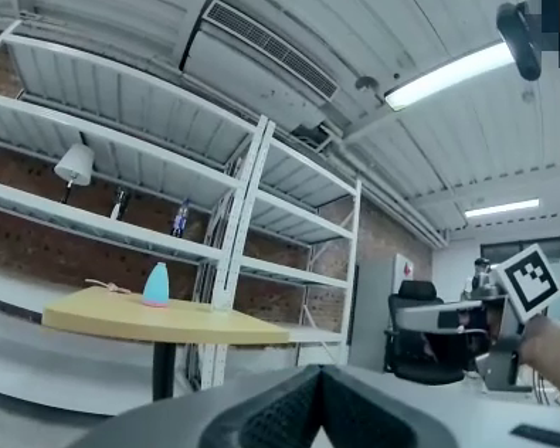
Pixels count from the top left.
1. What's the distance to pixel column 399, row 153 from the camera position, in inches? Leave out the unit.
101.8
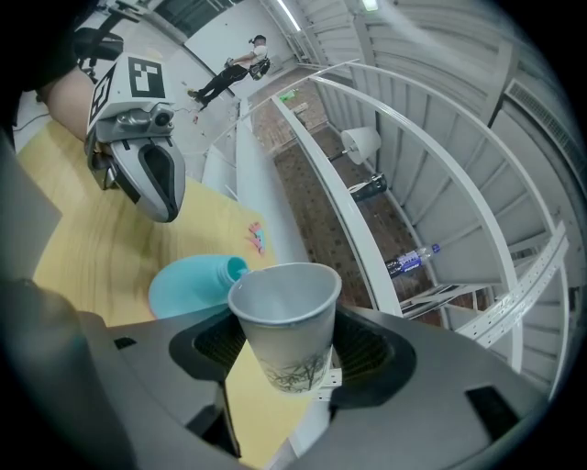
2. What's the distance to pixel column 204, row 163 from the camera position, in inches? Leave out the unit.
50.6
